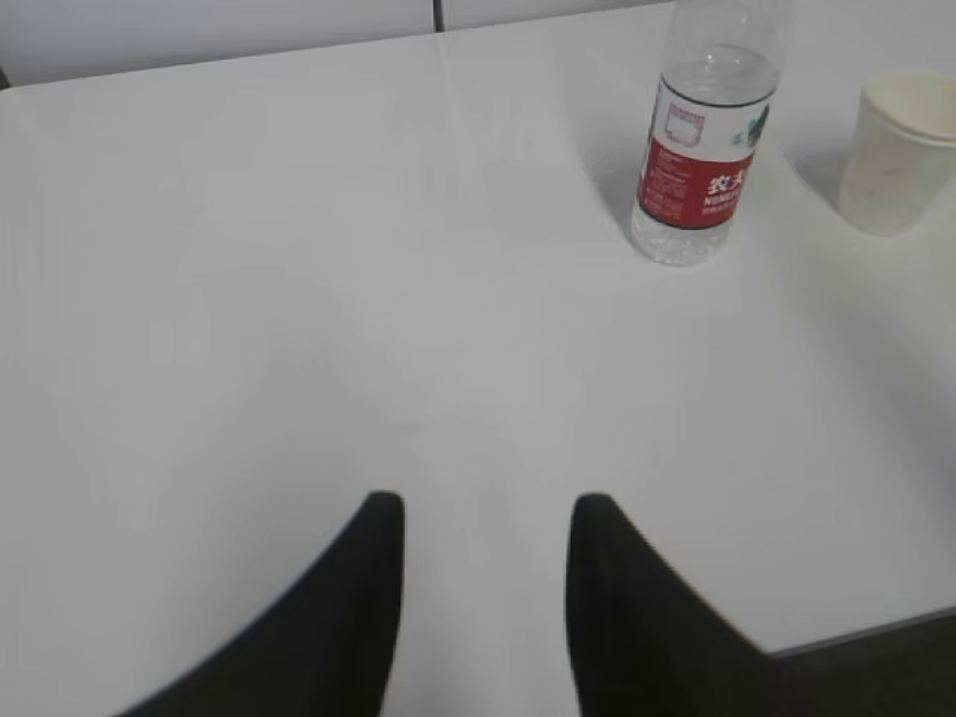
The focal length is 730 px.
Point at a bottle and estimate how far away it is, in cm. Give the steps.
Position in the image: (725, 53)
Endpoints: (651, 116), (758, 137)
Apparent size = √((758 − 651)² + (137 − 116)²) = 109 px
Real size ≈ 6.0 cm
Depth = focal length × real size ÷ apparent size = 730 × 6.0 ÷ 109 = 40.2 cm
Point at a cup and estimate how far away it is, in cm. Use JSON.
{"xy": [901, 165], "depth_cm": 44.6}
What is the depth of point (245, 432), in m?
0.406
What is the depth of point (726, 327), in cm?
44.3
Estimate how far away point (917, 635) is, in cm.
32.2
